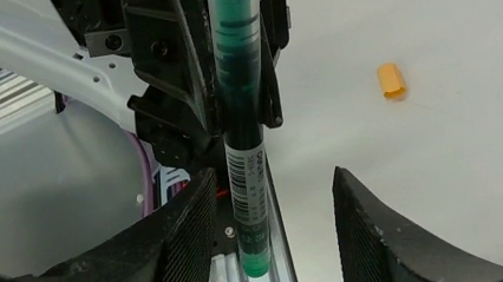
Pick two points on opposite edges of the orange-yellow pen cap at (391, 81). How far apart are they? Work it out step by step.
Real size ~ 4.1 cm
Endpoints: (386, 64), (398, 99)
Apparent size = sqrt((398 - 386)**2 + (99 - 64)**2) = 37 px
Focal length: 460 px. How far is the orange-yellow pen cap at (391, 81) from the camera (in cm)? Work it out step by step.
Depth = focal length * real size / apparent size = 460 * 4.1 / 37 = 51.0 cm
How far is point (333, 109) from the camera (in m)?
0.515
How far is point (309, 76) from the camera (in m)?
0.560
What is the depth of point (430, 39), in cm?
52.3
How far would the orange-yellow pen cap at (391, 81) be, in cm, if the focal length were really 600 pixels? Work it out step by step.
Depth = focal length * real size / apparent size = 600 * 4.1 / 37 = 66.5 cm
